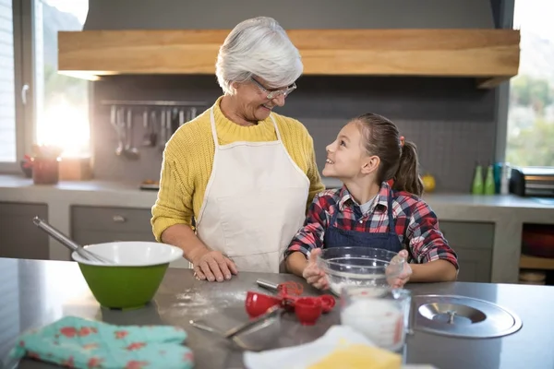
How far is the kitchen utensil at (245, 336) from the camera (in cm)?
100.8
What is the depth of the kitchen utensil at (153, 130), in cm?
362.3
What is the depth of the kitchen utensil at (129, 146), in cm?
365.8
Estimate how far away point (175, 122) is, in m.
3.590
